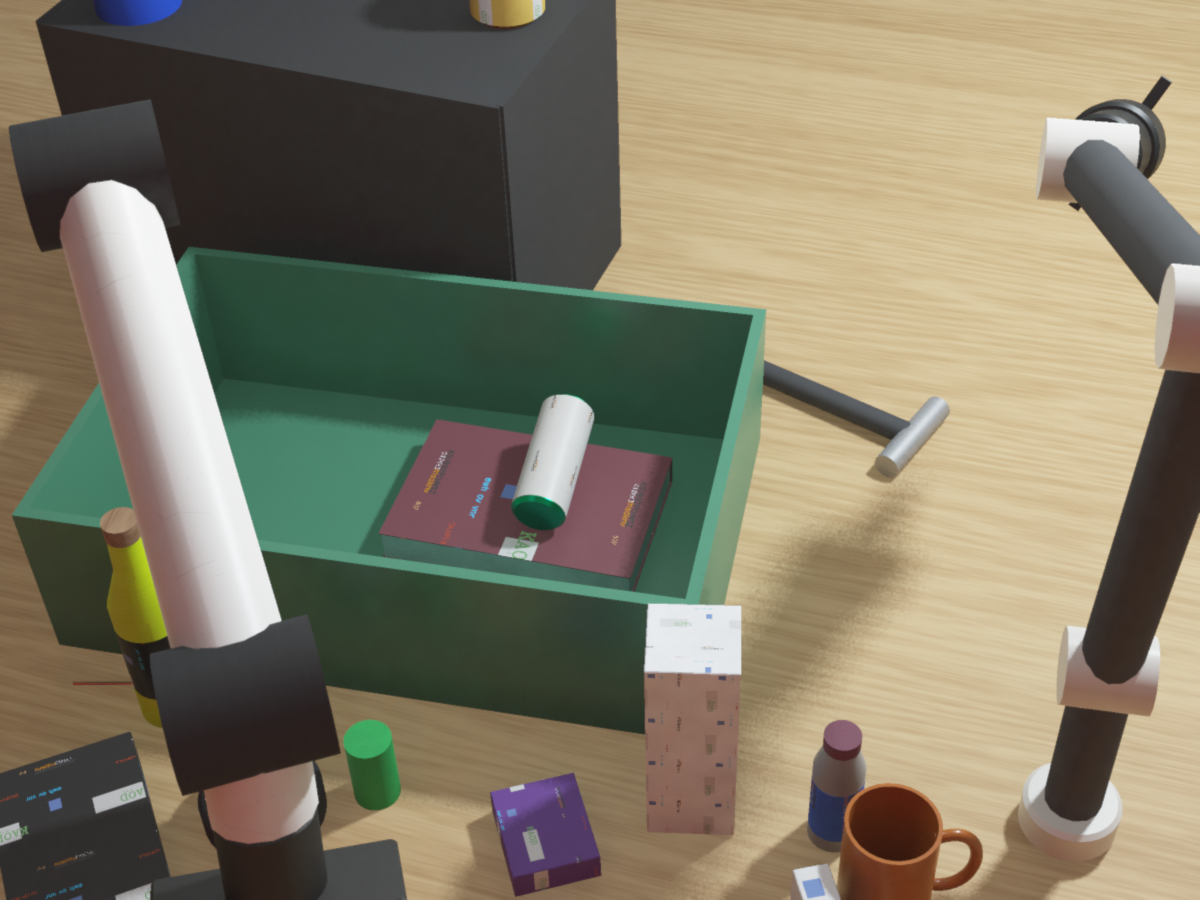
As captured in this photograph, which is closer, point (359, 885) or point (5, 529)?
point (359, 885)

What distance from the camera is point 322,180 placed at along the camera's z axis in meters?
1.727

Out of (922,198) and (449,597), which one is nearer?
(449,597)

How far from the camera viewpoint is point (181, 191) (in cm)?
181.2

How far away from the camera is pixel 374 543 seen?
166.8 centimetres

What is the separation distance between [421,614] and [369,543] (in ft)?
0.791

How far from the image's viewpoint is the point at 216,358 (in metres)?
1.835

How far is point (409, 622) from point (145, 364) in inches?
20.89

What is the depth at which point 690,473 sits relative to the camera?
172.9cm

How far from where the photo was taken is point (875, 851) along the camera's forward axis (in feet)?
4.482

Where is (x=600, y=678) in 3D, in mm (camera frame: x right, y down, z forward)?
(0, 195, 1451)

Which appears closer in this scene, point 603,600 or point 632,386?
point 603,600

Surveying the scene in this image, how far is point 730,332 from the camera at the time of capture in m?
1.669

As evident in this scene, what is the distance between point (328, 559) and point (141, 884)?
11.70 inches

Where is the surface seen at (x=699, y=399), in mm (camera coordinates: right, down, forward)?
(101, -51, 1735)

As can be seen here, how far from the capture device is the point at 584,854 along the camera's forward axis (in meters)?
1.368

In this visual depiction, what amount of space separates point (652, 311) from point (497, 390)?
210 mm
